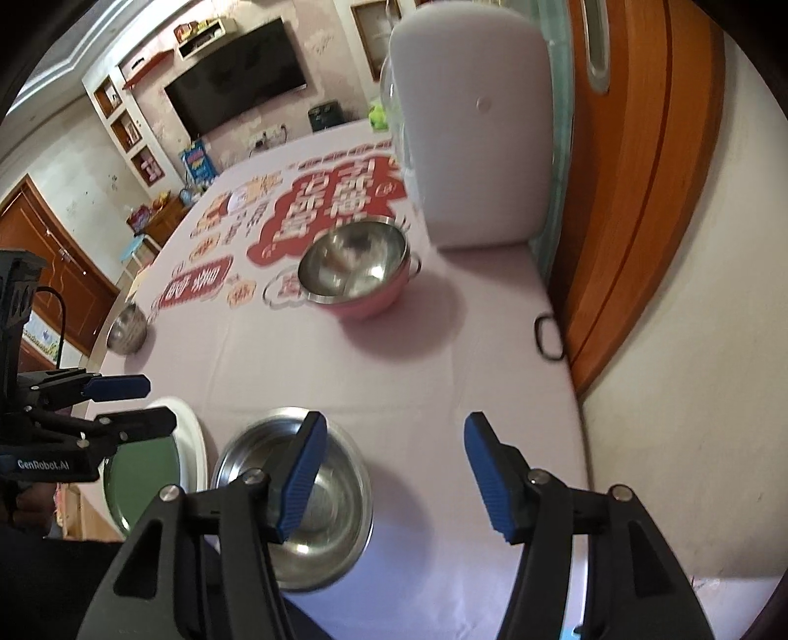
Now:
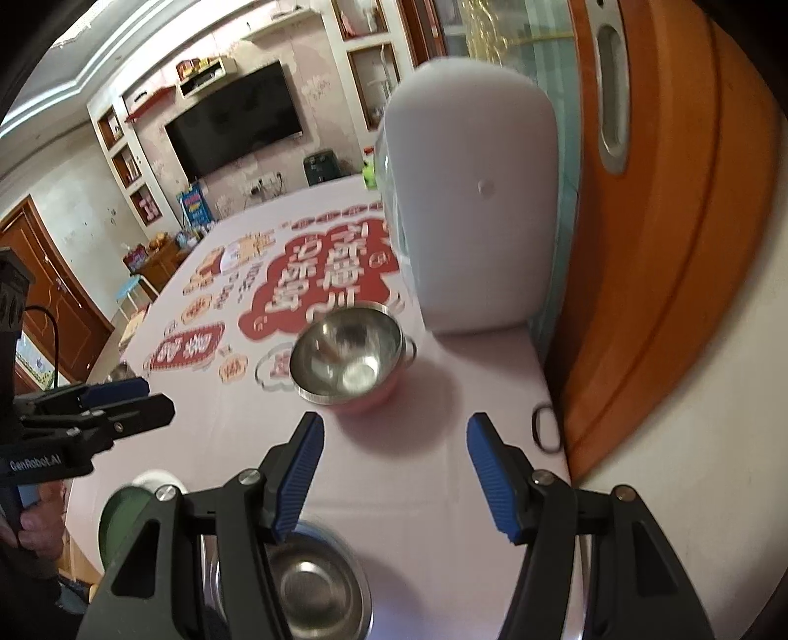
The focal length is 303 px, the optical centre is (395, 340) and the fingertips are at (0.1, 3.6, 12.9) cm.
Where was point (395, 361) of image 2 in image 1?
[399, 268]
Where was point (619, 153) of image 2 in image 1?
[604, 74]
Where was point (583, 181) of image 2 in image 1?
[576, 106]
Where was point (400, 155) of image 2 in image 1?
[404, 79]
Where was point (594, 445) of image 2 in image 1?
[593, 353]
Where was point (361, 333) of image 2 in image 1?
[367, 243]
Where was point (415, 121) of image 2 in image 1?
[418, 49]
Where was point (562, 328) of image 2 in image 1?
[562, 247]
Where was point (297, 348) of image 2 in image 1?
[305, 257]
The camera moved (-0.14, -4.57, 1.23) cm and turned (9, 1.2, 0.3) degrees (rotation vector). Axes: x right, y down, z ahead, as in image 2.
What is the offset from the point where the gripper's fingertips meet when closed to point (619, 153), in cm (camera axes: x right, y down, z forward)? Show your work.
Same point in image 1: (604, 74)
Lens distortion: too large to triangulate
Depth: about 12.2 cm
Right of the camera: about 14.0 cm
Down from the camera: about -11.7 cm
From the fingertips = (right, down, depth) - fingertips = (14.0, -11.7, 12.2) - (0.1, 3.6, 12.9) = (13.9, -15.3, -0.7) cm
Between the fingers? no
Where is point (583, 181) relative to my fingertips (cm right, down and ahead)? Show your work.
Same point in image 1: (576, 106)
Lens distortion: too large to triangulate
Depth: about 18.8 cm
Right of the camera: about 15.4 cm
Down from the camera: about -13.1 cm
From the fingertips = (right, down, depth) - fingertips = (15.4, -13.1, 18.8) - (0.1, 3.6, 12.9) = (15.3, -16.7, 5.9) cm
Between the fingers? no
